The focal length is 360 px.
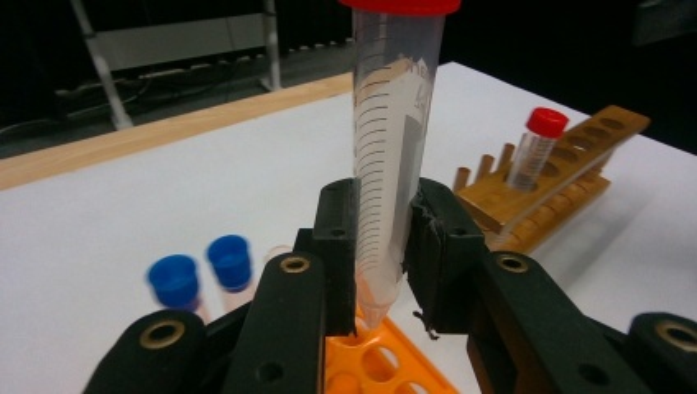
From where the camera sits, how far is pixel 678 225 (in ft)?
1.125

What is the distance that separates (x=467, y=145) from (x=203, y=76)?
6.471ft

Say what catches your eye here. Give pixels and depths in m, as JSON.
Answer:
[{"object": "orange rack", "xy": [387, 366], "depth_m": 0.176}, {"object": "red-capped tube", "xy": [392, 156], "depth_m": 0.071}]

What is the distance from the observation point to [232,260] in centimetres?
13.4

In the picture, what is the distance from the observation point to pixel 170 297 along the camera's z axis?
0.389ft

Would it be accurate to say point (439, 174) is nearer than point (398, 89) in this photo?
No

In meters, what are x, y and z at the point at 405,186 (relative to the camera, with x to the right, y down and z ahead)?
(0.012, -0.002, 0.076)

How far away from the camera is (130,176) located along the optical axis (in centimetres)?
34.9

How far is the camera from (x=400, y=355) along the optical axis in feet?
0.583

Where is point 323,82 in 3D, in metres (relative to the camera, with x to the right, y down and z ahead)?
(-0.043, -0.194, 0.601)

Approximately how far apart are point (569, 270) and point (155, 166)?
1.302 feet

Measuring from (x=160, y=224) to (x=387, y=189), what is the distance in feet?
0.929

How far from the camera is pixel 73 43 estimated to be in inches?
67.35

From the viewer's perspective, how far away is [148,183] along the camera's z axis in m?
0.342

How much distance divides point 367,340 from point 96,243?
235 millimetres

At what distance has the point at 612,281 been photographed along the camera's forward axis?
0.285 meters

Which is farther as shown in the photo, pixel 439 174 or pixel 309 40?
pixel 309 40

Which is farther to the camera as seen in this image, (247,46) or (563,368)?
(247,46)
